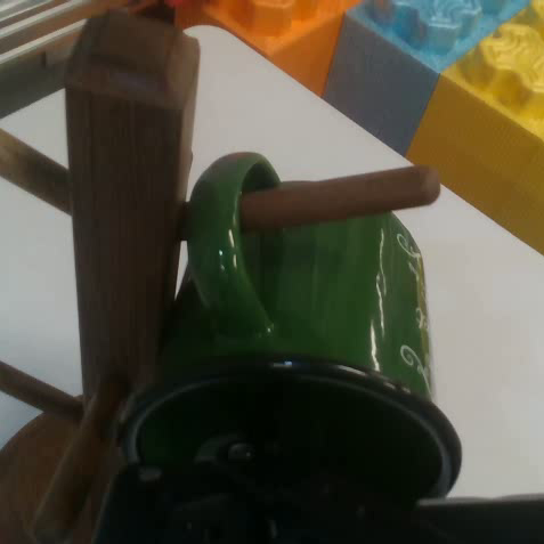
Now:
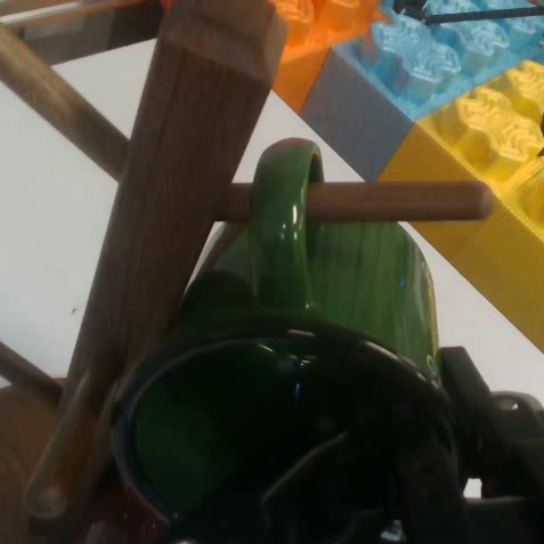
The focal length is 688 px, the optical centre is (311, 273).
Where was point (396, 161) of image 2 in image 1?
[427, 116]
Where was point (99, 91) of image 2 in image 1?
hidden
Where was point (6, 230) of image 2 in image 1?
[43, 256]
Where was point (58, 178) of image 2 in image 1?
hidden
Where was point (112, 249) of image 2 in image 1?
[84, 283]
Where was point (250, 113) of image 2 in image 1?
[168, 140]
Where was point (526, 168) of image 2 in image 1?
out of view
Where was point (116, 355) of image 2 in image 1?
[120, 377]
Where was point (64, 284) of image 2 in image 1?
hidden
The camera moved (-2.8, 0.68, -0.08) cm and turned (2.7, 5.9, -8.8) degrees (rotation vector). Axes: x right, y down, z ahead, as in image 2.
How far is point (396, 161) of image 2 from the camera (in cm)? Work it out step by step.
Same point in image 1: (427, 116)
Lens distortion: small
Without the rotation = (427, 116) rotated by (-2.7, -5.9, 8.8) degrees = (374, 165)
Disparity in x = 374 - 396 = -22 px
Pixels from centre = 374 - 311 = 63 px
Depth = (focal length × move right - pixels from centre × move ahead) / disparity = (688 × (-2.8) - 63 × (-0.08)) / (-22) = (-1926.4 - (-5.04)) / (-22) = -1921.36 / (-22) = 87.3 cm
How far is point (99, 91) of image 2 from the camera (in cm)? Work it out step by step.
Same point in image 1: hidden, so can't triangulate
Depth by eye ≈ 54.1 cm
